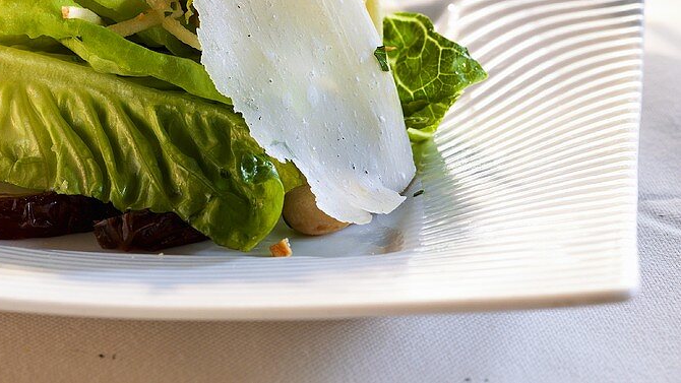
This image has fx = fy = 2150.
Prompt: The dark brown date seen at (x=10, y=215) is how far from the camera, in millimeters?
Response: It's 458mm away.

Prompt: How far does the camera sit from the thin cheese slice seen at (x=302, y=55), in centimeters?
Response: I'd estimate 46.4cm.

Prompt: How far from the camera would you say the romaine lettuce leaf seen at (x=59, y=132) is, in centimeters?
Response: 47.0cm, roughly.

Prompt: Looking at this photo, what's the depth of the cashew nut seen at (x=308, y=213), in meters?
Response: 0.464m or so.

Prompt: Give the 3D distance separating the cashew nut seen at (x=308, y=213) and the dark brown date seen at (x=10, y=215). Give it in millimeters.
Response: Just about 64mm.

